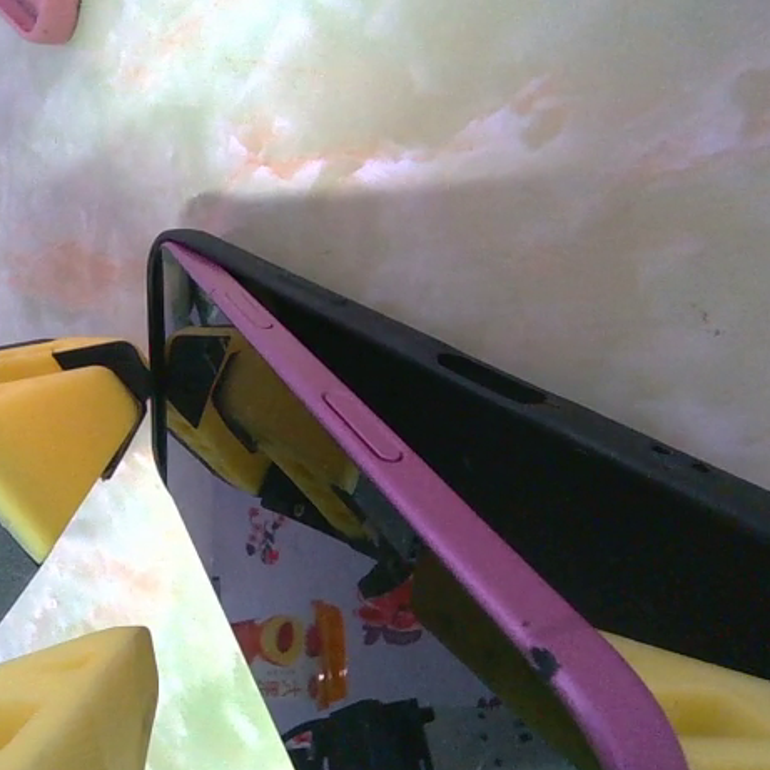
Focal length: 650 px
Operator: On which side should I place a label so it stays clear of the black case @ column 680, row 557, right or left?
Robot: Left.
Operator: Going by the picture, should the black case @ column 680, row 557 be shifted left or right to make it less off-centre?
Robot: Left.
